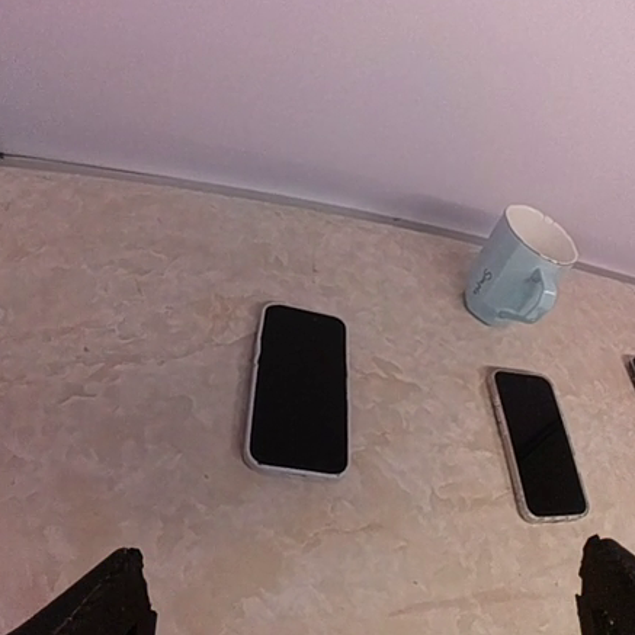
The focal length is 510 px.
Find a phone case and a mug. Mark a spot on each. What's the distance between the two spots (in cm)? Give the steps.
Phone case: pixel (528, 516), depth ≈ 38.0 cm
Mug: pixel (522, 262), depth ≈ 44.8 cm
Difference in the image plane ≈ 21.2 cm
Depth difference = 44.8 - 38.0 = 6.8 cm
Distance = sqrt(difference in the image plane^2 + depth difference^2) = sqrt(21.2^2 + 6.8^2) = 22.3 cm
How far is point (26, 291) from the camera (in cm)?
35.5
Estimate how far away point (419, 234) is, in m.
0.586
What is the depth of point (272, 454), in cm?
33.8
